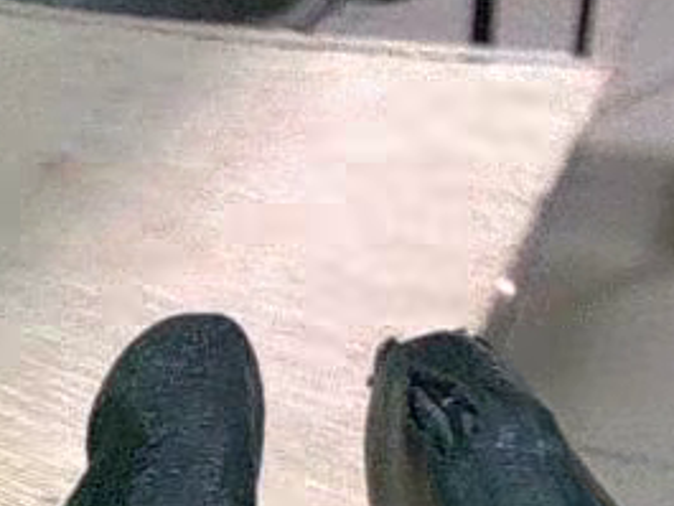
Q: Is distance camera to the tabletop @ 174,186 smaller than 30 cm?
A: Nope
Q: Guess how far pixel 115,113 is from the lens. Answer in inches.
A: It's about 15.9 in away.
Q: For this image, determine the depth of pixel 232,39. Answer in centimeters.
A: 44.4 cm.
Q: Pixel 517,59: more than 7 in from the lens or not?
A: Yep
